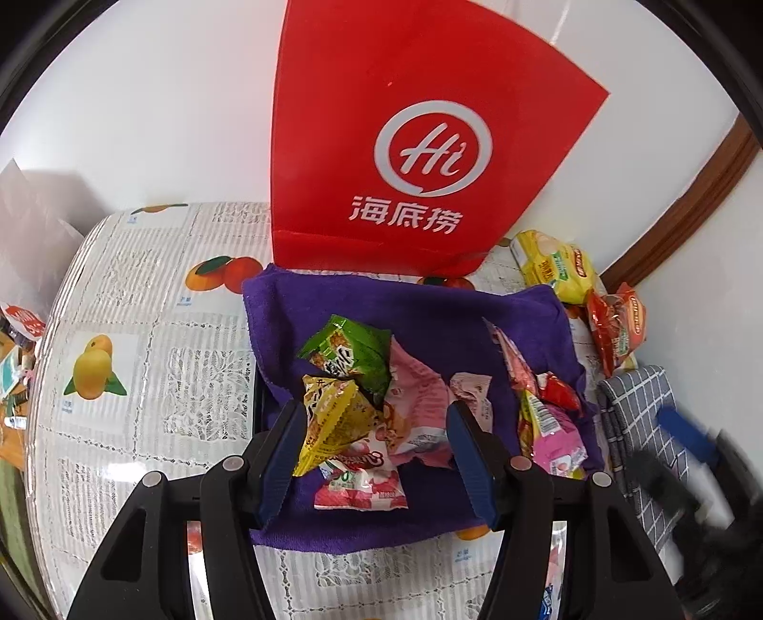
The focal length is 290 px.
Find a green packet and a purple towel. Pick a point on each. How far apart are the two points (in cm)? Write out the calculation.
Green packet: at (347, 353), depth ≈ 20.0 cm
Purple towel: at (429, 310), depth ≈ 27.6 cm
Gap across the image ≈ 7.8 cm
Depth gap = 27.6 - 20.0 = 7.6 cm
Distance = √(gap across the image² + depth gap²) = √(7.8² + 7.6²) = 10.9 cm
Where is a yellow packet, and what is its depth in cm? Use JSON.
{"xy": [333, 420], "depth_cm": 16.1}
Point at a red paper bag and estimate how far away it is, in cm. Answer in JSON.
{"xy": [420, 158], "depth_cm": 17.9}
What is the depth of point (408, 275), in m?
0.318
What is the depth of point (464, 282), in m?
0.343
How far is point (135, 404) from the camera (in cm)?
17.9
